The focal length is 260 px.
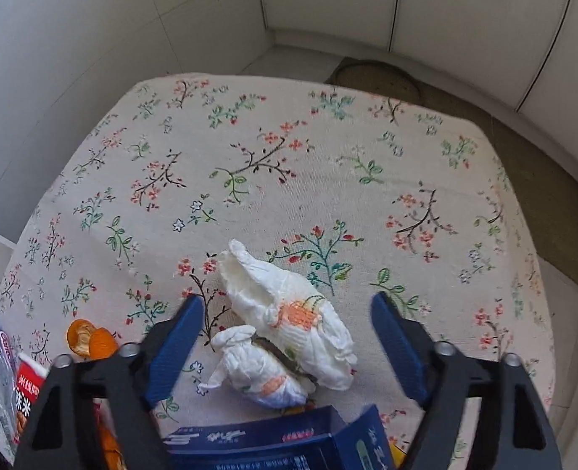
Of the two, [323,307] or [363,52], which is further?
[363,52]

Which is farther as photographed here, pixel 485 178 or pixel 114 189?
pixel 114 189

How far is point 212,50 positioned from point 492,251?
70.6 cm

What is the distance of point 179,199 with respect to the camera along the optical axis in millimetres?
172

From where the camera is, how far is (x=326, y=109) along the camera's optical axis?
188mm

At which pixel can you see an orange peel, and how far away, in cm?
(91,339), 13.0 cm

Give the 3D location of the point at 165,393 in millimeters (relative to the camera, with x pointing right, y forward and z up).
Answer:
(-42, 69, -54)

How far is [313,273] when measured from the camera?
0.148m

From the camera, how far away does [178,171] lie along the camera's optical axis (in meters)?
0.181

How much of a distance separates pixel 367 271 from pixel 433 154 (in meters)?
0.108

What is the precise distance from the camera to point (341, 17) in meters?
0.502

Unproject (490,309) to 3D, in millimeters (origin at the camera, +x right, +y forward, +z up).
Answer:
(135, 129, -51)

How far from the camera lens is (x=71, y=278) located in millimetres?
165

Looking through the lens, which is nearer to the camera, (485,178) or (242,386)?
(242,386)

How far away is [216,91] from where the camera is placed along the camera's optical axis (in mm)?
209

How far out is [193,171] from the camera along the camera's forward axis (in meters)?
0.179

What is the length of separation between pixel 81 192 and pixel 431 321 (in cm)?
31.3

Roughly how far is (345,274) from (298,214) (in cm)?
4.7
